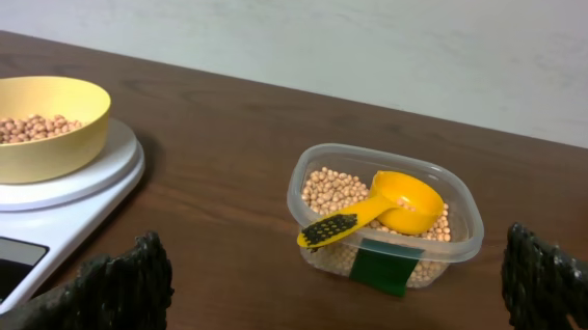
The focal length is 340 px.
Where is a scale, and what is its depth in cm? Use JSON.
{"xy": [54, 211], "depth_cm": 26.4}
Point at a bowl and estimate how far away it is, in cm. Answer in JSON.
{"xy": [37, 160], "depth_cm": 24.6}
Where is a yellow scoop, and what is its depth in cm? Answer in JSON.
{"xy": [402, 192], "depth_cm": 30.7}
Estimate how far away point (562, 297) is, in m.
0.07
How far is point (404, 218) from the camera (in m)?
0.27
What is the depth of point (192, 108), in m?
0.49
